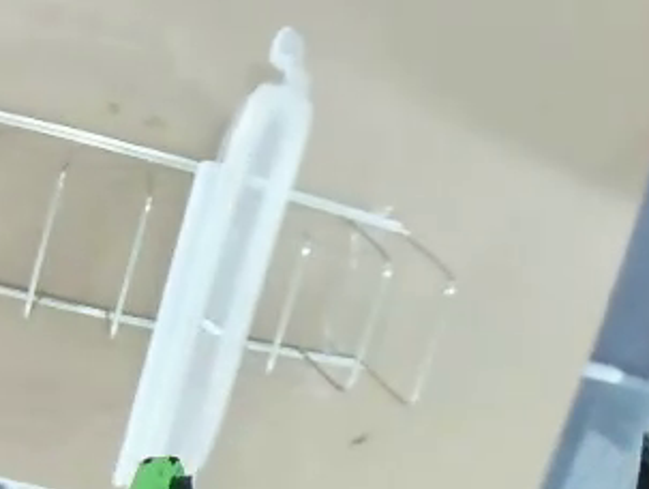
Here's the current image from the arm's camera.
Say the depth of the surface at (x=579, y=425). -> 1.544 meters
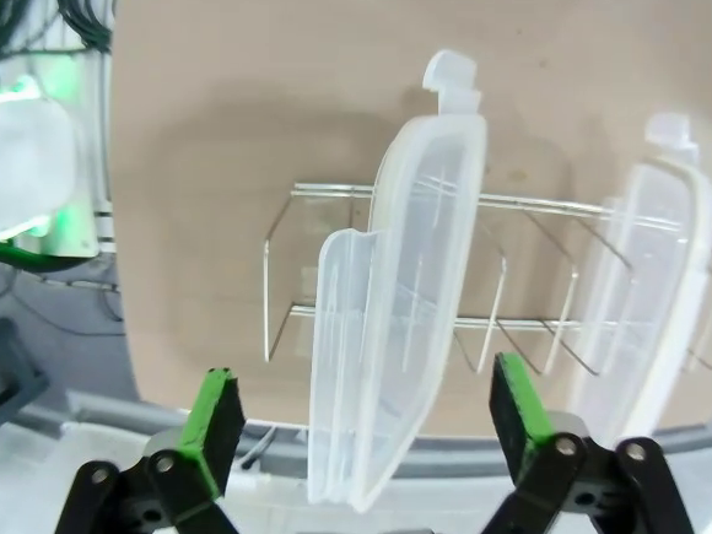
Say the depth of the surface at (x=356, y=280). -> 0.139 meters
